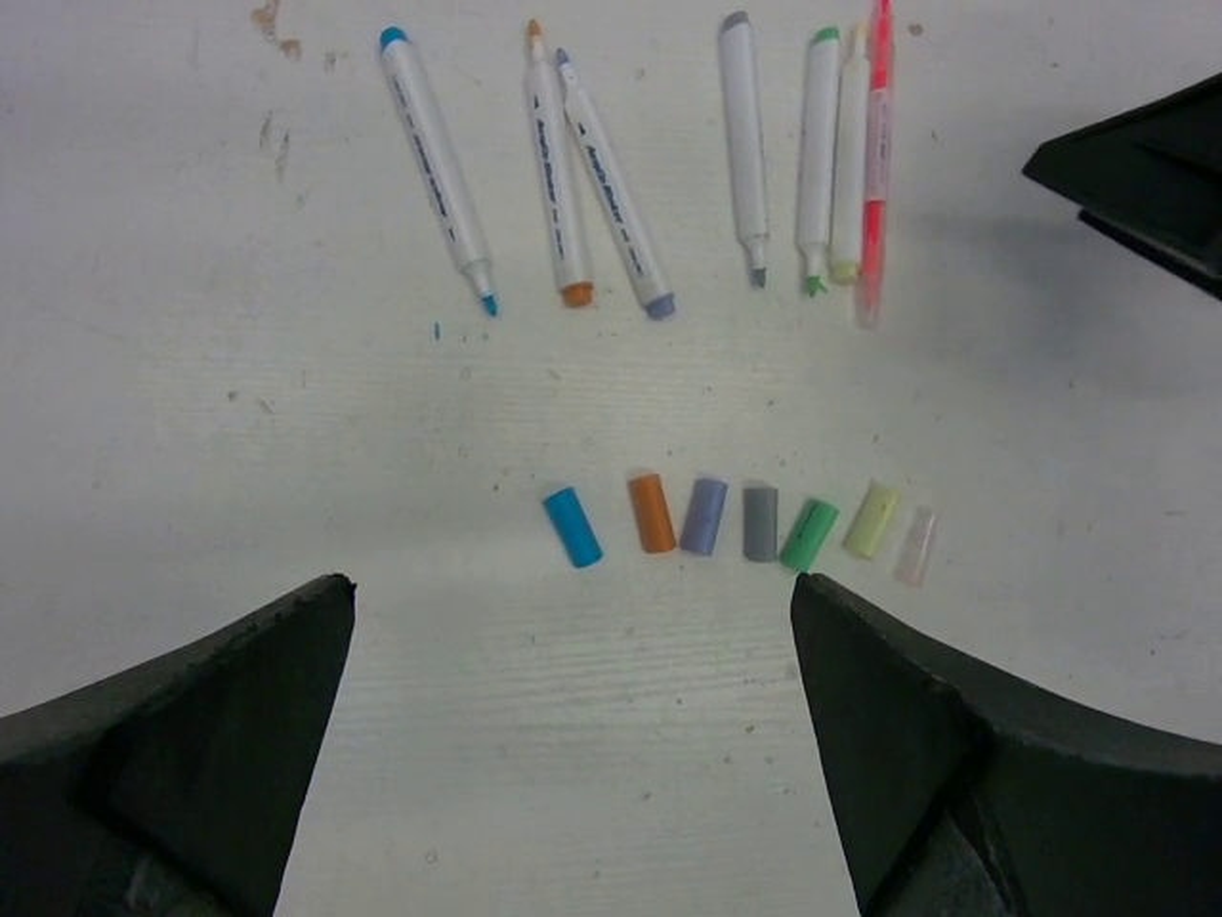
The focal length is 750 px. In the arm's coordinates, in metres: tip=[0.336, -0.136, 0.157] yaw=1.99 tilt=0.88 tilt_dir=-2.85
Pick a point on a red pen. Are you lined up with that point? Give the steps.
Red pen: pixel (875, 253)
Spot straight below the gripper: (535, 534)
Error right in the image ~ 0.143 m
Error up in the image ~ 0.120 m
Image right, in the arm's axes = (cos(yaw), sin(yaw)) = (cos(1.99), sin(1.99)) = (-0.407, 0.913)
Image up, in the arm's axes = (-sin(yaw), cos(yaw)) = (-0.913, -0.407)
Move = error right * image right + error up * image up = 0.143 * (-0.407, 0.913) + 0.120 * (-0.913, -0.407) = (-0.168, 0.082) m
New position = tip + move = (0.336, -0.136) + (-0.168, 0.082) = (0.168, -0.054) m
Distance to move = sqrt((-0.168)**2 + 0.082**2) = 0.187 m
Lined up (within 0.02 m)? 0.187 >= 0.02, so no
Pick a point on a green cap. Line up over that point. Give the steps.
Green cap: pixel (816, 516)
Spot straight below the gripper: (535, 534)
Error right in the image ~ 0.115 m
Error up in the image ~ 0.008 m
Image right, in the arm's axes = (cos(yaw), sin(yaw)) = (cos(1.99), sin(1.99)) = (-0.407, 0.913)
Image up, in the arm's axes = (-sin(yaw), cos(yaw)) = (-0.913, -0.407)
Move = error right * image right + error up * image up = 0.115 * (-0.407, 0.913) + 0.008 * (-0.913, -0.407) = (-0.054, 0.102) m
New position = tip + move = (0.336, -0.136) + (-0.054, 0.102) = (0.282, -0.034) m
Distance to move = sqrt((-0.054)**2 + 0.102**2) = 0.115 m
Lined up before the move (within 0.02 m)? 0.115 >= 0.02, so no
